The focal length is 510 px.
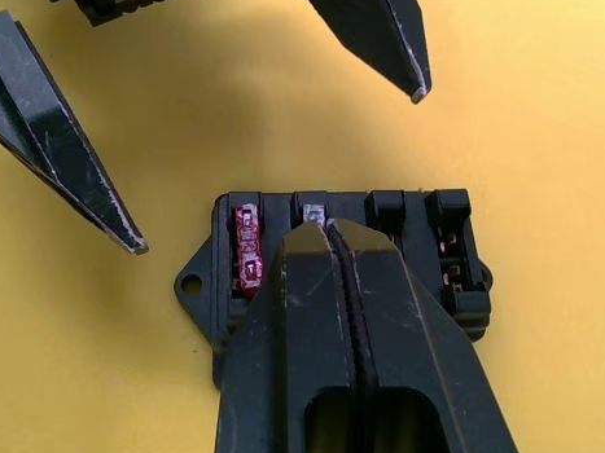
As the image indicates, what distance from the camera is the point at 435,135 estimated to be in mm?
162

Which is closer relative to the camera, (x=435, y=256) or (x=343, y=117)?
(x=435, y=256)

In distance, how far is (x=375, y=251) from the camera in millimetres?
79

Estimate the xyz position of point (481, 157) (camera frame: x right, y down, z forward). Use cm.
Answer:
(5.7, -2.2, 16.1)

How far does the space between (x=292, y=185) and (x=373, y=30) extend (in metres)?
0.049

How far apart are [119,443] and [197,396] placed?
20 mm

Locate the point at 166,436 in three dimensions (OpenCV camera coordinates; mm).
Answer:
(-31, 48, 118)

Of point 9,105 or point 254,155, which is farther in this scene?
point 254,155

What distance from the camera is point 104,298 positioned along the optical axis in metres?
0.127

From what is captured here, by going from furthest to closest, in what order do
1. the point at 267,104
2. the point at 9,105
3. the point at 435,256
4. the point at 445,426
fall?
1. the point at 267,104
2. the point at 435,256
3. the point at 9,105
4. the point at 445,426

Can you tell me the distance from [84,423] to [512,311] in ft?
0.373

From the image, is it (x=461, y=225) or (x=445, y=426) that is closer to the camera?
(x=445, y=426)

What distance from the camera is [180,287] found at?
0.417 ft

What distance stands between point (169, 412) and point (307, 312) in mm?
70

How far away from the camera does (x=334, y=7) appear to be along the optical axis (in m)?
0.134

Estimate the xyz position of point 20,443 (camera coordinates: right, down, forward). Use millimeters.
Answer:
(-63, 48, 112)

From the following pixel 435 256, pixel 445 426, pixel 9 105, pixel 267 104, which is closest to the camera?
pixel 445 426

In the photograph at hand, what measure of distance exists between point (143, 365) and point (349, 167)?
8.0 cm

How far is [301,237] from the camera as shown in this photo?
86 mm

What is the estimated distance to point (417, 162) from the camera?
0.516 ft

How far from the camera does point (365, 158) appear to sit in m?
0.155

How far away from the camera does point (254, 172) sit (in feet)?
0.486

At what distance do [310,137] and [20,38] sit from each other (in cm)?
8.4
